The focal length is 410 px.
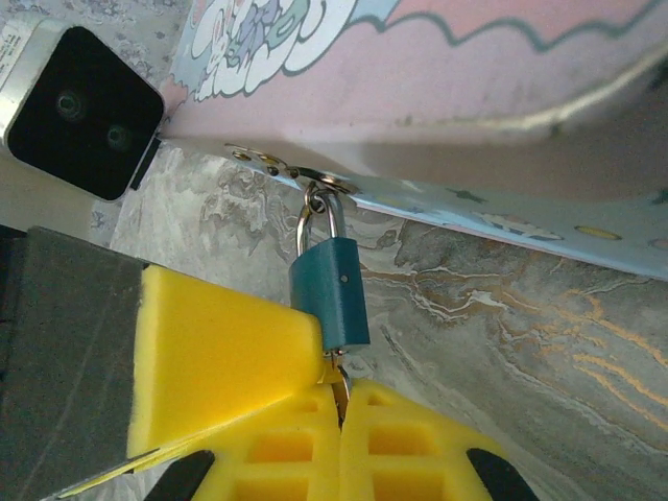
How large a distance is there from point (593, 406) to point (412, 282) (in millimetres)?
62

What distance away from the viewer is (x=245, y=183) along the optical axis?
260 millimetres

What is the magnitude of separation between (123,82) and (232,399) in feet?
0.353

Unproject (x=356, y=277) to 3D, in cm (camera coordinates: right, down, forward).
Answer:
(0.5, 0.6, 9.4)

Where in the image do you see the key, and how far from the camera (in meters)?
(338, 377), 0.091 meters

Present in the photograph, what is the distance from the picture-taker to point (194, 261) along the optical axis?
29.2 centimetres

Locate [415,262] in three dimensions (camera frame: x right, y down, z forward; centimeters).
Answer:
(2.7, 0.4, 13.8)

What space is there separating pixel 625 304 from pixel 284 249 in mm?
146

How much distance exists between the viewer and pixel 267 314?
0.086 m

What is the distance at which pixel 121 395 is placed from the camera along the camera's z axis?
0.071m

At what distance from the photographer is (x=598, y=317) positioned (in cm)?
9.3

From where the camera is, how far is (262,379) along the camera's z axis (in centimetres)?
8.2

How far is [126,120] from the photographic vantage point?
0.134m

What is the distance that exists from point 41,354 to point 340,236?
0.065 meters

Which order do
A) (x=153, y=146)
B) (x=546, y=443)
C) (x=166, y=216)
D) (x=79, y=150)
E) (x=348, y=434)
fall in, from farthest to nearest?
1. (x=166, y=216)
2. (x=153, y=146)
3. (x=79, y=150)
4. (x=546, y=443)
5. (x=348, y=434)

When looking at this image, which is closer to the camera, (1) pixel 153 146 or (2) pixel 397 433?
(2) pixel 397 433

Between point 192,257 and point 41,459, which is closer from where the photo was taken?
point 41,459

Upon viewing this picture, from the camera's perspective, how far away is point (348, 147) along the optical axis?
0.061 metres
